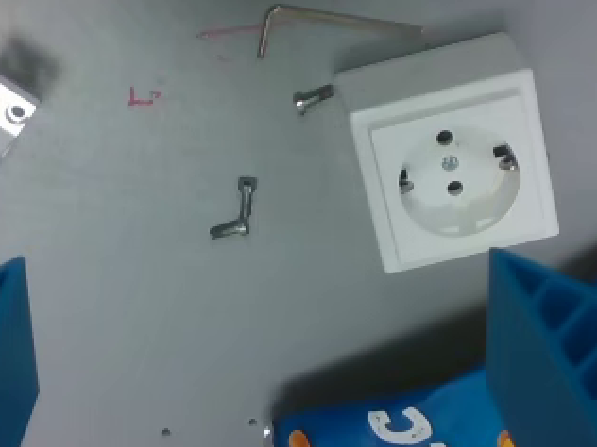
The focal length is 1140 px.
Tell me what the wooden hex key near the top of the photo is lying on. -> The hex key is metal, not wooden, and it is lying on a grey surface.
From the camera, how far is the small screw located at 244,202 (inches)? Round it. -> 17 in
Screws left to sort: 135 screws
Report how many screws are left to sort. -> There are 135 screws left to sort.
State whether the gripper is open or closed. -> The gripper is open.
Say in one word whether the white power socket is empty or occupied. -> Empty
For the log: distance between the grey table located at 131,227 and the white wall socket located at 452,170 (inches)? Round it. -> 5 in
